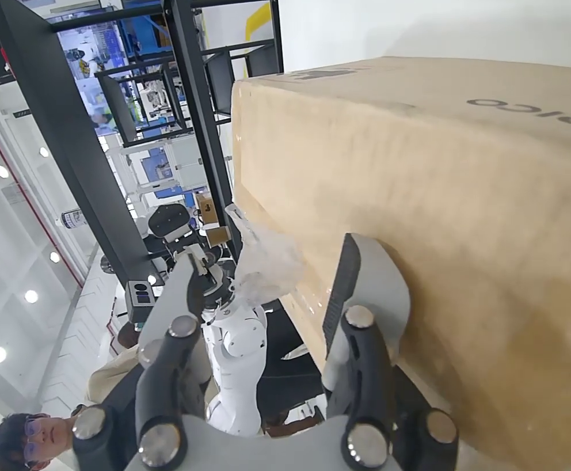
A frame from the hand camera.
What is the depth value of the box near [464, 226]? A rough figure will do.
Answer: Approximately 7 cm.
Compare the spot at [498, 453] with the spot at [358, 15]: which one is closer to the camera?
Answer: The spot at [498, 453].
What's farther from the viewpoint: the spot at [350, 119] or the spot at [433, 250]?
Answer: The spot at [350, 119].
How far does the spot at [541, 159] lie from the point of view of this shot? A rough figure will do.
Answer: Approximately 6 cm.
Depth reading at the spot at [454, 355]? A rough figure will do.
Answer: Approximately 8 cm.
Tell me the distance from the viewpoint to the spot at [475, 115]. A rough figure will do.
Answer: Approximately 7 cm.
Say how far the box near [464, 226] is from the spot at [358, 15]. A rough figure will do.
Answer: Approximately 34 cm.
